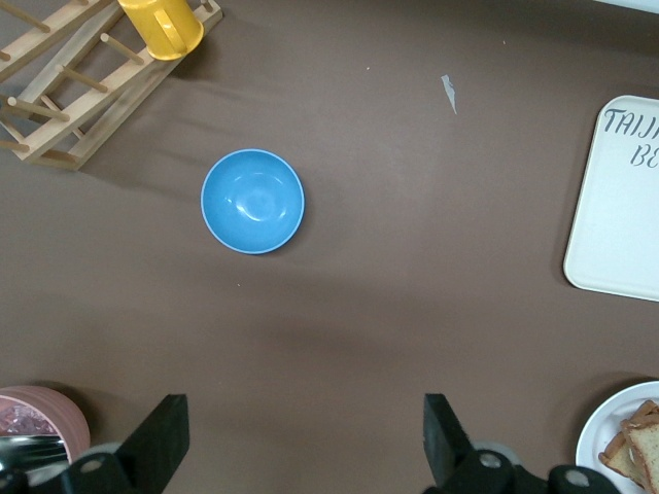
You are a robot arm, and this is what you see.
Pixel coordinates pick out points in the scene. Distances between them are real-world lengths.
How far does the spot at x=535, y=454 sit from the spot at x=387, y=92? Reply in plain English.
About 57.1 centimetres apart.
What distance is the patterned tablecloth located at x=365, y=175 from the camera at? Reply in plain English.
I can't answer that: there isn't a patterned tablecloth in the photo.
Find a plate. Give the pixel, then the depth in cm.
x=608, y=432, 57.7 centimetres
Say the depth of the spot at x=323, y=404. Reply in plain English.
I'd estimate 59.4 centimetres.
